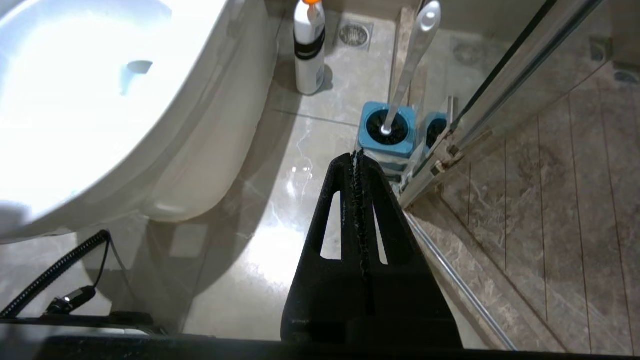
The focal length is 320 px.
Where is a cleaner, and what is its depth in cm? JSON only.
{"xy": [305, 85], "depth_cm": 77.0}
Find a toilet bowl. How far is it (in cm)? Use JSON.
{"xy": [132, 70], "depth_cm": 56.2}
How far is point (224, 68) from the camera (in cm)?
45.5
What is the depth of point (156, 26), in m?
0.511
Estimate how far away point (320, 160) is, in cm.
74.0
